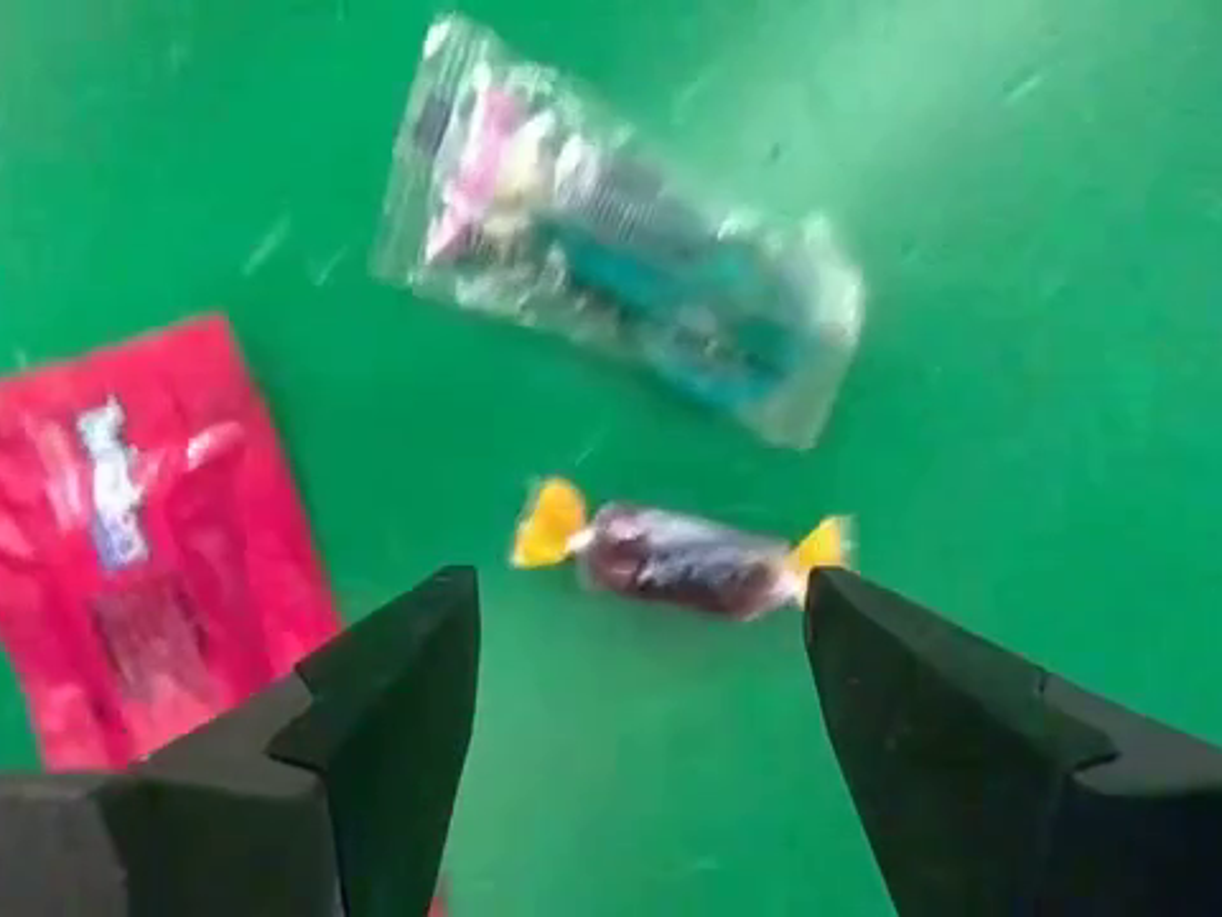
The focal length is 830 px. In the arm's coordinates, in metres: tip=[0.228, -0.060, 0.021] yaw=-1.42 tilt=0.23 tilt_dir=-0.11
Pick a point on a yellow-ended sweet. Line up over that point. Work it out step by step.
Yellow-ended sweet: pixel (683, 554)
Where the gripper would land: (627, 551)
Gap right in the picture ≈ 0.010 m
Gap up in the picture ≈ -0.001 m
Picture right, in the arm's axes = (cos(yaw), sin(yaw)) = (cos(-1.42), sin(-1.42)) = (0.150, -0.989)
Picture up, in the arm's axes = (-sin(yaw), cos(yaw)) = (0.989, 0.150)
Move = gap right · picture right + gap up · picture up = 0.010 · (0.150, -0.989) + (-0.001) · (0.989, 0.150) = (0.001, -0.010) m
New position = tip + move = (0.228, -0.060) + (0.001, -0.010) = (0.229, -0.070) m
Length of the move = √(0.001² + (-0.010)²) = 0.010 m
Lined up before the move (within 0.02 m)? 0.010 < 0.02, so yes
